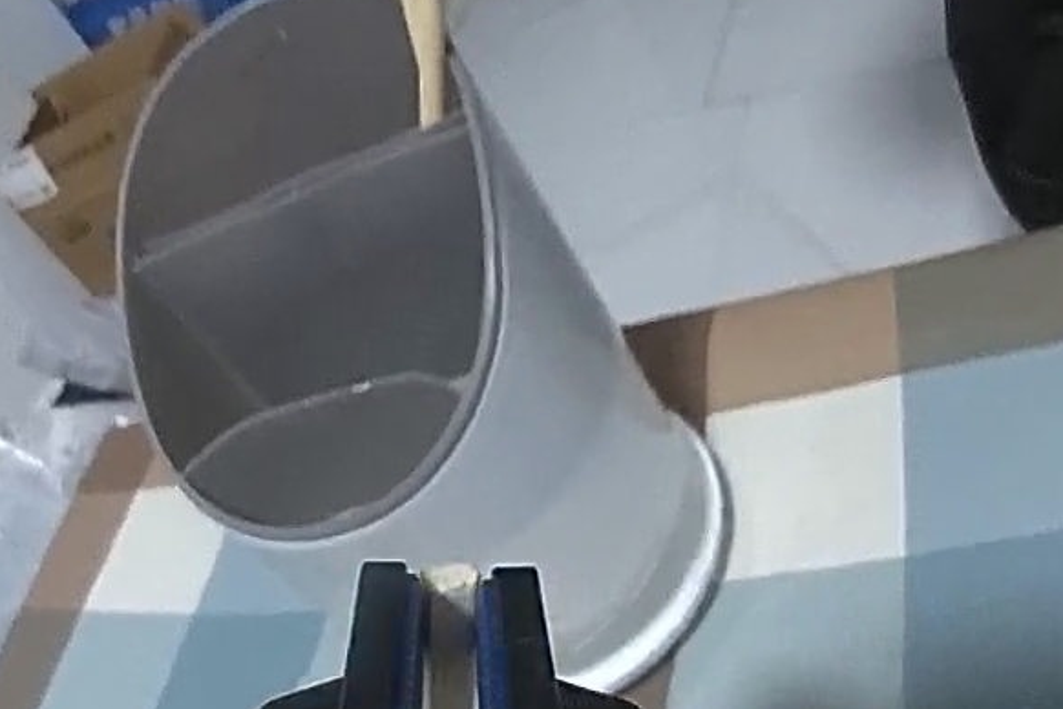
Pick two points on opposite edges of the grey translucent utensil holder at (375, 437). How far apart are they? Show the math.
Real size ≈ 10.7 cm
Edge pixels: (194, 500), (573, 255)
Size in the image = √((573 - 194)² + (500 - 255)²) = 451 px
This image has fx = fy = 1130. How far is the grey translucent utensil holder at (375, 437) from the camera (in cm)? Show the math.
Distance = focal length × real size / size in the image = 1130 × 10.7 / 451 = 26.8 cm
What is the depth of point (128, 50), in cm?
126.7
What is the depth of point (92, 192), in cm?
119.8
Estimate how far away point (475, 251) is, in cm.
26.2
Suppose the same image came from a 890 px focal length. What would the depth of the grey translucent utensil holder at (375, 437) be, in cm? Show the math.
Distance = focal length × real size / size in the image = 890 × 10.7 / 451 = 21.1 cm
